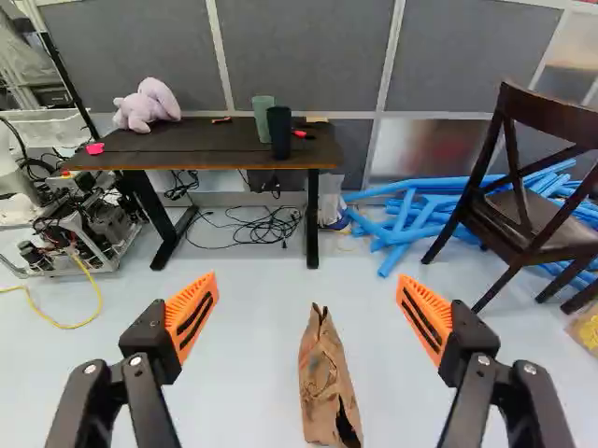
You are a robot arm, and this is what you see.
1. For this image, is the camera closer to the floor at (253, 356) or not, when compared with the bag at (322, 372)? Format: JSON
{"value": false}
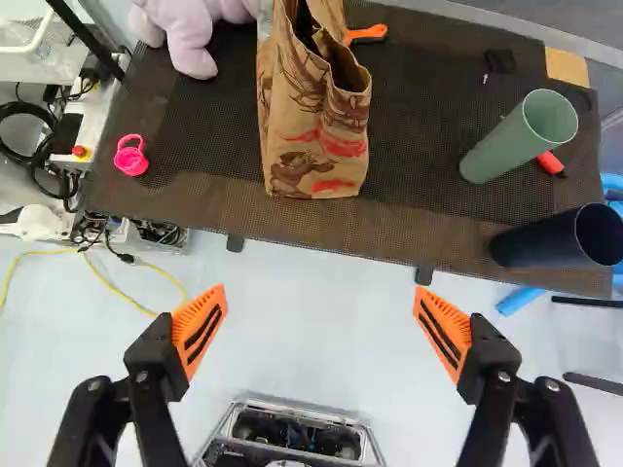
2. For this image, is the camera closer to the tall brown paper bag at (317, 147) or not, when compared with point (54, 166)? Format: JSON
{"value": true}
